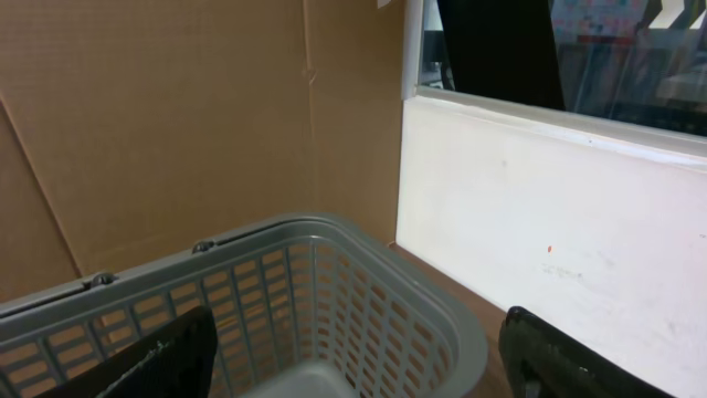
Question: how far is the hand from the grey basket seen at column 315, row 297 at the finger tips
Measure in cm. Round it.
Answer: 42cm.

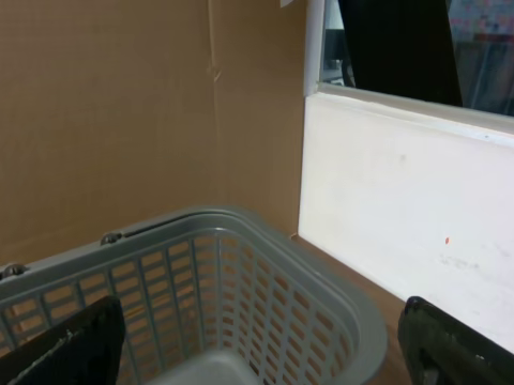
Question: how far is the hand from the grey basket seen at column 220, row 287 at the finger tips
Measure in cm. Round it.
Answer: 42cm.

